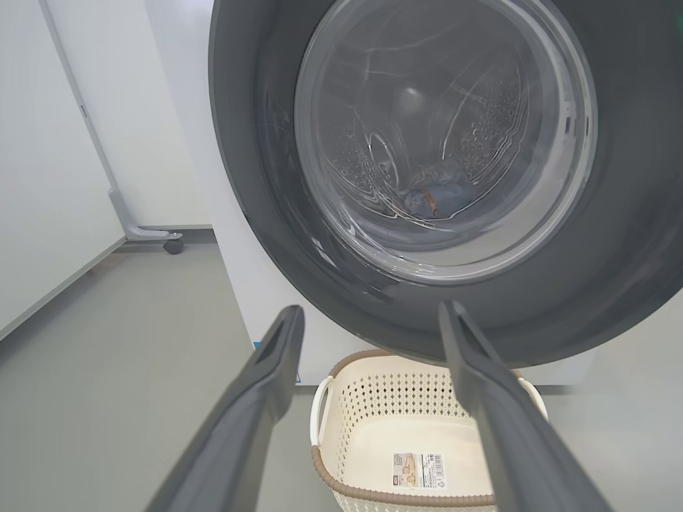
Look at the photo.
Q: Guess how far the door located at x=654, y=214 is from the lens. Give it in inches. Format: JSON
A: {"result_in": 9.6}
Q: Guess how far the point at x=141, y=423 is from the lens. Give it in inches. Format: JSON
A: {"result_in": 24.8}
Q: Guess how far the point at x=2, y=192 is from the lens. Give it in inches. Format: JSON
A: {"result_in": 30.7}
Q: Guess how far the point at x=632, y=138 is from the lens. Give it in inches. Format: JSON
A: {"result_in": 9.5}
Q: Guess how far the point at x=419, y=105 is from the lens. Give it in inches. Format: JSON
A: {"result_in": 17.3}
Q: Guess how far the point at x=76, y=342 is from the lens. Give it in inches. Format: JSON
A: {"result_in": 32.8}
